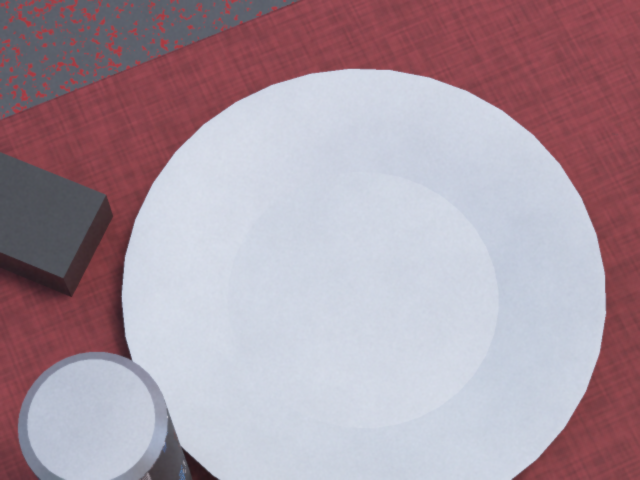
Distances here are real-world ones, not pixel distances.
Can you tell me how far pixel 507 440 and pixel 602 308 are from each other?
7.2 centimetres

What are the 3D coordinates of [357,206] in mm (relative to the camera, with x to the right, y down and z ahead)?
(17, -15, 735)

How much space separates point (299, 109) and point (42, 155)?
0.12m

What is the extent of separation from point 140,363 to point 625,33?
28.2 centimetres

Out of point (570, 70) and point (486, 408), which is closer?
point (486, 408)

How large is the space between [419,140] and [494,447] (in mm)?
148

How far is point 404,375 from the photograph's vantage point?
0.71 m

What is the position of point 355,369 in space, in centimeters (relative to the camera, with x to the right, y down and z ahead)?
(1.6, 5.7, 70.8)

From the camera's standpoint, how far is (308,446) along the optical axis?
2.264 ft

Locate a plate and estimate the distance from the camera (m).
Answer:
[365,285], 0.722 m

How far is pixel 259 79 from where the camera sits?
0.76 m

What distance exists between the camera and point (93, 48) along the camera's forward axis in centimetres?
179.9

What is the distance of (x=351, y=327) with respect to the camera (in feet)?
2.35

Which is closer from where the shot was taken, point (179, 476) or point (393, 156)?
point (179, 476)

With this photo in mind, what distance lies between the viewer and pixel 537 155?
0.73m

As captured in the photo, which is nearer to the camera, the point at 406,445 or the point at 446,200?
the point at 406,445

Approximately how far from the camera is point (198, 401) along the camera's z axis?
27.26 inches

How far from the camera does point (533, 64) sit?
76.6 cm
